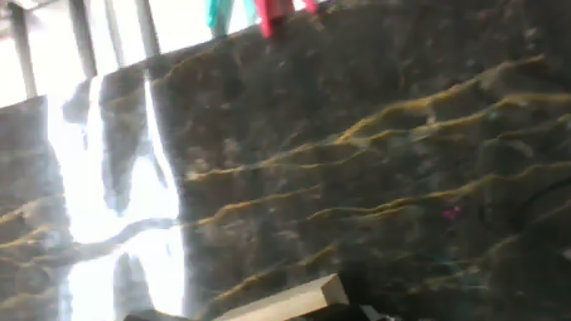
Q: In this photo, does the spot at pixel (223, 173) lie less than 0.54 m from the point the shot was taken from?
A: Yes.
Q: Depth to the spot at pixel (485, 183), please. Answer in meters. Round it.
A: 0.28
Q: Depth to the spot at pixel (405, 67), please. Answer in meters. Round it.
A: 0.29
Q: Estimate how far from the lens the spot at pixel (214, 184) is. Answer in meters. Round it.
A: 0.30
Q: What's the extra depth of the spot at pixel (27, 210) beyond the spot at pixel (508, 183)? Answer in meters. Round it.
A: 0.04
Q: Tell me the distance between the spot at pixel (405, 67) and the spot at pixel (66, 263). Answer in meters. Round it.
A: 0.21
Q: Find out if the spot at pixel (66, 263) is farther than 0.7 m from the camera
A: No.
